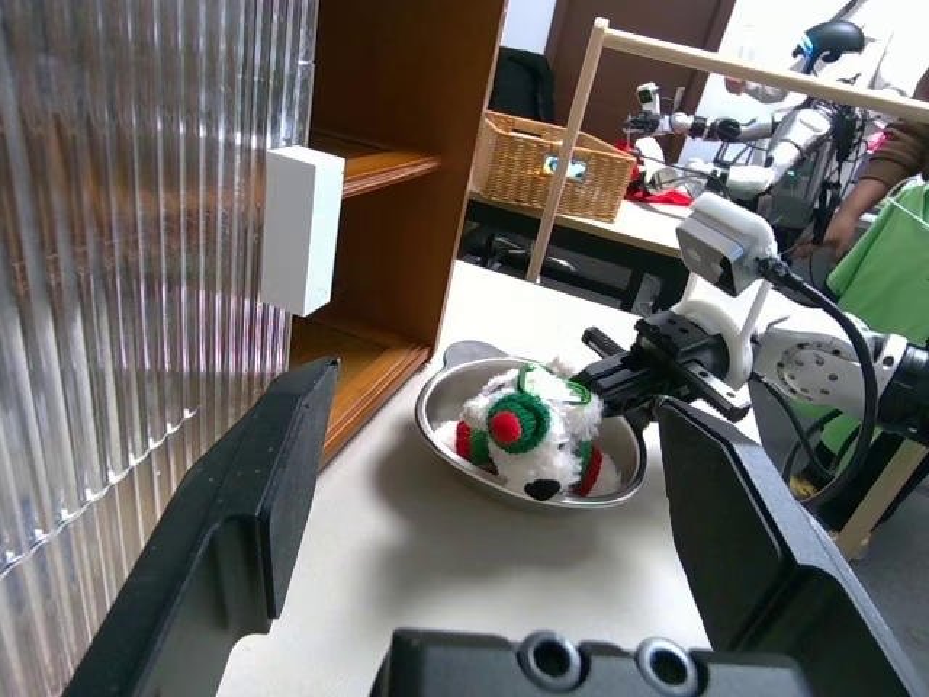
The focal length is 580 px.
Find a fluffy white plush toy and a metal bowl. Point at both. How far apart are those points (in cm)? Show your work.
Fluffy white plush toy: at (527, 429), depth ≈ 31.3 cm
Metal bowl: at (462, 378), depth ≈ 40.6 cm
Difference across the image ≈ 4.3 cm
Depth difference = 40.6 − 31.3 = 9.3 cm
Straight-line distance = √(difference across the image² + depth difference²) = √(4.3² + 9.3²) = 10.2 cm
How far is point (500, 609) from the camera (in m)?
0.29
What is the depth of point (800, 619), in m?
0.07
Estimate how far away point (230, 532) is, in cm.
6.7
